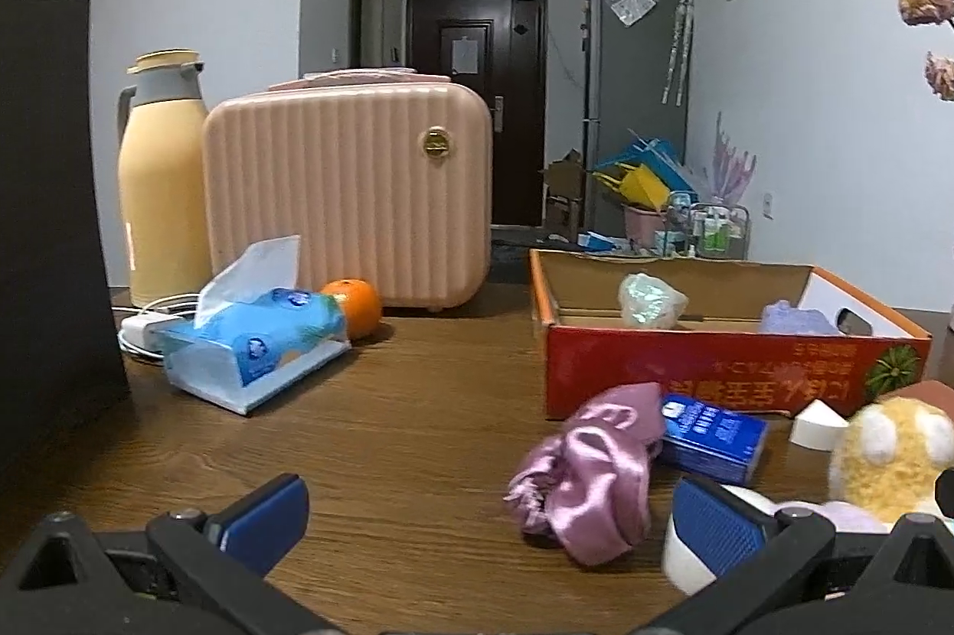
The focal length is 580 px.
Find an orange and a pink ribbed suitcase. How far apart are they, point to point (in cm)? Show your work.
Orange: at (357, 298), depth ≈ 51.6 cm
Pink ribbed suitcase: at (370, 164), depth ≈ 53.2 cm
Difference in the image plane ≈ 13.3 cm
Depth difference = 53.2 - 51.6 = 1.6 cm
Distance = √(difference in the image plane² + depth difference²) = √(13.3² + 1.6²) = 13.4 cm
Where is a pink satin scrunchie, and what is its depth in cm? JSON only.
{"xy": [582, 488], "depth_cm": 26.4}
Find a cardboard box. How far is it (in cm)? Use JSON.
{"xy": [718, 360], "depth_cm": 37.6}
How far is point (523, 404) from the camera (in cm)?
42.2
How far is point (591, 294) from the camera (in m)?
0.593
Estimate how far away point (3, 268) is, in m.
0.265
